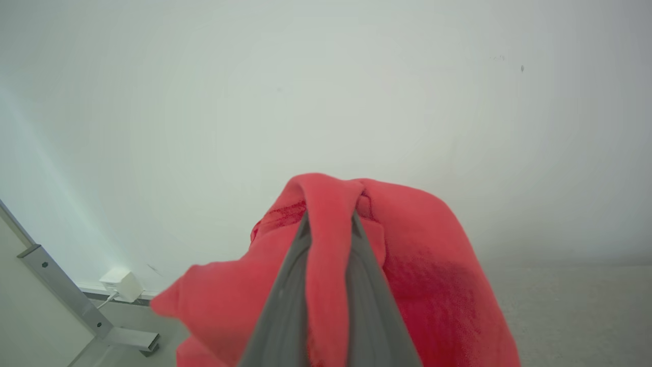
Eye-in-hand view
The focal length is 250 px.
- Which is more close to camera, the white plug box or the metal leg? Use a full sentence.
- The nearer to the camera, of the white plug box and the metal leg, is the metal leg.
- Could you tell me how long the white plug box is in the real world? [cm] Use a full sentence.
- The estimate for the length of the white plug box is 11.5 centimetres.
